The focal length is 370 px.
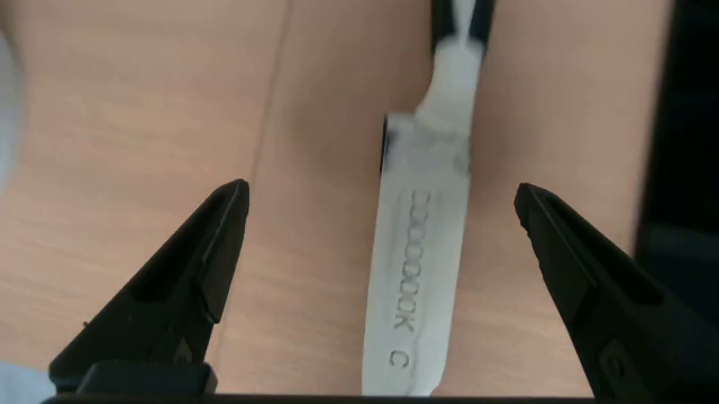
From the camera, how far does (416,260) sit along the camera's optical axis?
0.183m

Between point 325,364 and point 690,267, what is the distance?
0.192 meters

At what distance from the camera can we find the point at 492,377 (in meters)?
0.188

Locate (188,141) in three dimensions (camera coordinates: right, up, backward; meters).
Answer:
(-0.099, 0.035, -0.215)

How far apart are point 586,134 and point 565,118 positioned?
1.4cm

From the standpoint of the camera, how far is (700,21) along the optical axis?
0.179 metres

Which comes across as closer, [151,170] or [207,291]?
[207,291]

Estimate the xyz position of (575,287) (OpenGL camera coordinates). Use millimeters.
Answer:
(54, -22, -89)

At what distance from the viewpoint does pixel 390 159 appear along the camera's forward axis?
190 mm

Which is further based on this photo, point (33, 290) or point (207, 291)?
point (33, 290)

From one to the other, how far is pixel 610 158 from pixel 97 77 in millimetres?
301

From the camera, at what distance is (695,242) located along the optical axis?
7.03 inches

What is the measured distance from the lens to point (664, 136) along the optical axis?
18.3 centimetres

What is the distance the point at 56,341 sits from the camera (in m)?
0.217

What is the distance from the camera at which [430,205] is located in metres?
0.183

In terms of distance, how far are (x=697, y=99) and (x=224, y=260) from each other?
9.14 inches

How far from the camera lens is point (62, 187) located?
22.3 cm

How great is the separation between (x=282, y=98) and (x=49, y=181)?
155mm

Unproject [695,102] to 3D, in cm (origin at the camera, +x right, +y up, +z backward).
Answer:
(17.1, 4.9, -18.0)

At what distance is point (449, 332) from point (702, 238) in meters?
0.133

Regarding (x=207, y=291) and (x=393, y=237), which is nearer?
(x=207, y=291)
